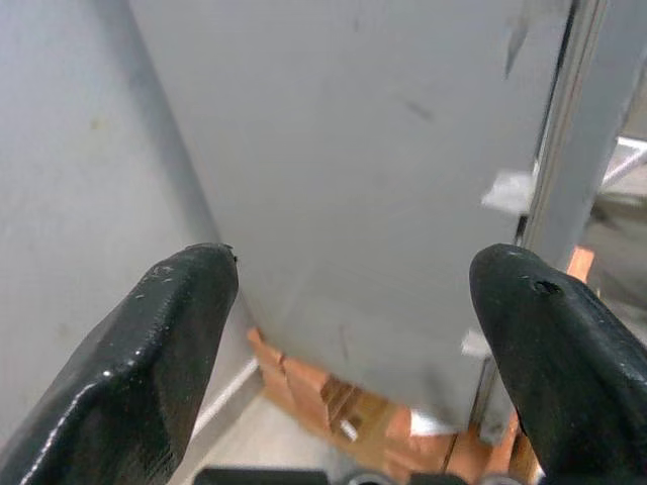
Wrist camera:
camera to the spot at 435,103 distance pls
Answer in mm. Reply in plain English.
The depth is 330 mm.

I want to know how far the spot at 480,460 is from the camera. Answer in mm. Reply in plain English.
The spot at 480,460 sits about 597 mm away.

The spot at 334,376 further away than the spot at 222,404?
nope

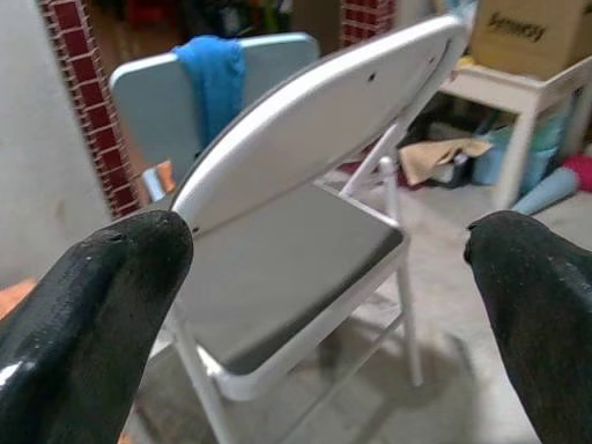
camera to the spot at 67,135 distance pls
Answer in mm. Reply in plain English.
The depth is 924 mm.

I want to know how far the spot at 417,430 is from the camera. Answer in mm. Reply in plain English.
The spot at 417,430 sits about 900 mm away.

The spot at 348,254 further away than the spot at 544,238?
yep

